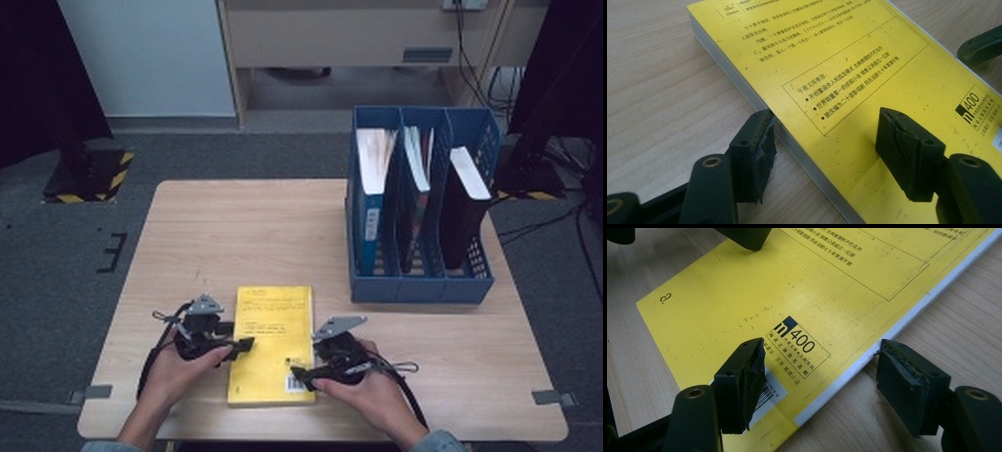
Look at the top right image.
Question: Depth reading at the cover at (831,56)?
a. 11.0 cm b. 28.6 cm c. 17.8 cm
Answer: a

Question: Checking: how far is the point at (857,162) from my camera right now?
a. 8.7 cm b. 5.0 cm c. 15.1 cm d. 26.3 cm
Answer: a

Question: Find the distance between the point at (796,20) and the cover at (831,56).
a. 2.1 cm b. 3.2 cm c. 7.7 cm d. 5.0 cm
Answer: b

